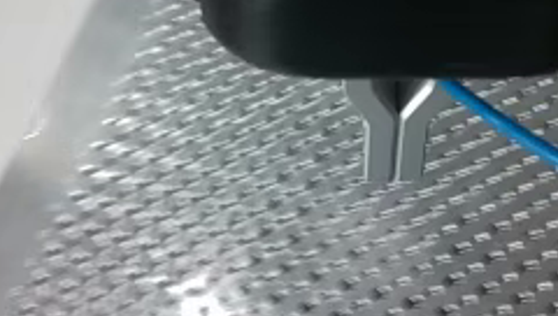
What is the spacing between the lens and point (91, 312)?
45.1 cm

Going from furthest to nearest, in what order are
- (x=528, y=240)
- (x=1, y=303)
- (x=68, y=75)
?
1. (x=68, y=75)
2. (x=1, y=303)
3. (x=528, y=240)

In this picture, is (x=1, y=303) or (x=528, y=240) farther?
(x=1, y=303)

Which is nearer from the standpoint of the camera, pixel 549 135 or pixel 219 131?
pixel 549 135

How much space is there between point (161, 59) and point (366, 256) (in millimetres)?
213

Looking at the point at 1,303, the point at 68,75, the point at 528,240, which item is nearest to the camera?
the point at 528,240

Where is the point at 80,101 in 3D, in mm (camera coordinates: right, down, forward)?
(-142, -41, 522)

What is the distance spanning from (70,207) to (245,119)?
0.424 feet

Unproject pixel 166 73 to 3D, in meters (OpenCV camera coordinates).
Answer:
(-0.081, -0.062, 0.519)

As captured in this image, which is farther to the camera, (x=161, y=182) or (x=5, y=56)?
(x=5, y=56)

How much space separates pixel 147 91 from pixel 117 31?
0.06m

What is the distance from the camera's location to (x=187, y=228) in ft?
1.52

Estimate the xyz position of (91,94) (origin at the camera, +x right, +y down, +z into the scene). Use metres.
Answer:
(-0.134, -0.046, 0.522)

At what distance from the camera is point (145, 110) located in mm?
508

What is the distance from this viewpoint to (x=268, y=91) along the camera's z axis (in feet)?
1.63

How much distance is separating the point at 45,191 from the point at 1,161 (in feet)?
0.16

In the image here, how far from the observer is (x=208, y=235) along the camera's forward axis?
1.505 ft

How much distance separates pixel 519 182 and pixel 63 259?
0.29 meters

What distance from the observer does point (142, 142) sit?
497 mm

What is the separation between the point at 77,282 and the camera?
462 millimetres

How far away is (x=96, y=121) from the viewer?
0.51 metres

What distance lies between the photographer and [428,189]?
1.460ft

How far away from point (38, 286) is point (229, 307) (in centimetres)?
12.5
